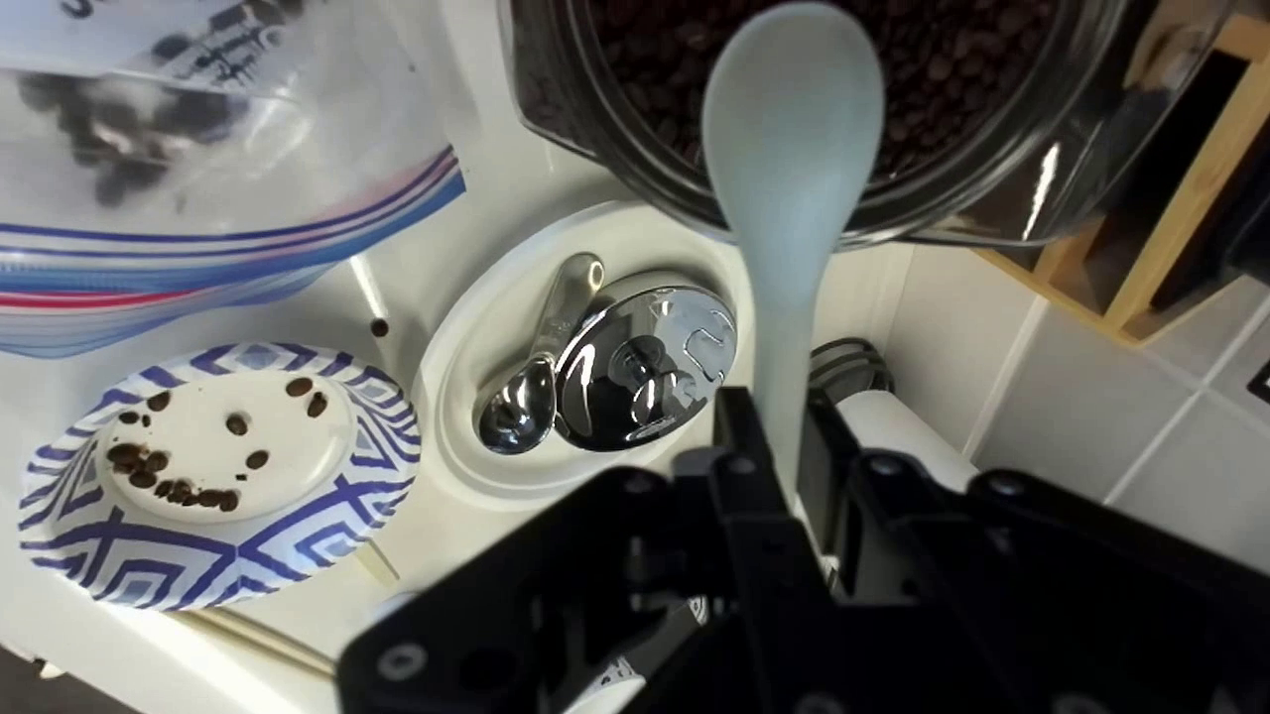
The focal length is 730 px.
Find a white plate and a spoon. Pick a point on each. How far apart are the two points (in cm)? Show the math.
White plate: pixel (482, 338), depth ≈ 37.3 cm
Spoon: pixel (513, 417), depth ≈ 39.0 cm
Offset across the image ≈ 4.4 cm
Depth offset = 39.0 - 37.3 = 1.7 cm
Straight-line distance = √(offset across the image² + depth offset²) = √(4.4² + 1.7²) = 4.7 cm
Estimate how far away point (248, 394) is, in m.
0.320
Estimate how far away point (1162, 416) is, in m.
0.431
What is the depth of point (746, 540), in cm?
9.8
